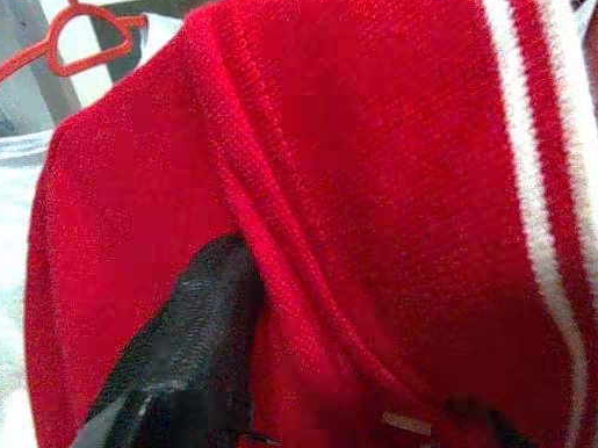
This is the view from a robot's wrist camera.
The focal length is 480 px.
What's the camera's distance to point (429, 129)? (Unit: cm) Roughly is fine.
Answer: ~6 centimetres
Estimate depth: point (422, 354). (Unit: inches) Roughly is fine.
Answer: ~3 inches
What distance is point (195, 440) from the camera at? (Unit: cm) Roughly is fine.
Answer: ~6 centimetres
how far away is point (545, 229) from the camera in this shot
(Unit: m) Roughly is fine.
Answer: ~0.06 metres
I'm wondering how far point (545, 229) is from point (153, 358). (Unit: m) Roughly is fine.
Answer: ~0.05 metres
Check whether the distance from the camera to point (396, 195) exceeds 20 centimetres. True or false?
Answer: false
